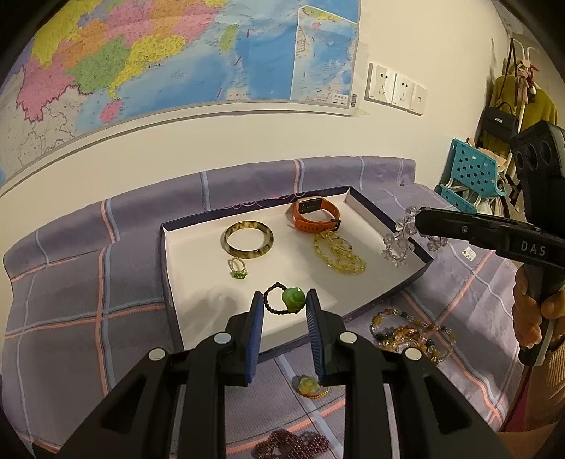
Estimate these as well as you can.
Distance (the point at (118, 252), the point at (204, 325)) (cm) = 16.5
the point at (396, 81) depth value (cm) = 34.3
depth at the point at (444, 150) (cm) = 61.6
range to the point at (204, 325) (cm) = 18.5
